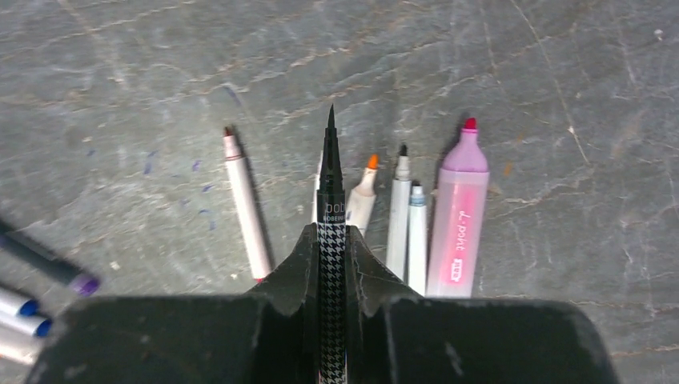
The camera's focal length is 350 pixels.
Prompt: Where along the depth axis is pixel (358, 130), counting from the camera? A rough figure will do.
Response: approx. 18 cm

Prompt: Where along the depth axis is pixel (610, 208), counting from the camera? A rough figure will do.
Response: approx. 18 cm

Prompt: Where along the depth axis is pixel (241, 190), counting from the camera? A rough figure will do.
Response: approx. 18 cm

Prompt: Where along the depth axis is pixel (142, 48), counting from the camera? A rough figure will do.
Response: approx. 17 cm

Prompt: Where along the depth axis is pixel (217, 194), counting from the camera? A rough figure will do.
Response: approx. 19 cm

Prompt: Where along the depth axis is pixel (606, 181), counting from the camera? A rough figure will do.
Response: approx. 18 cm

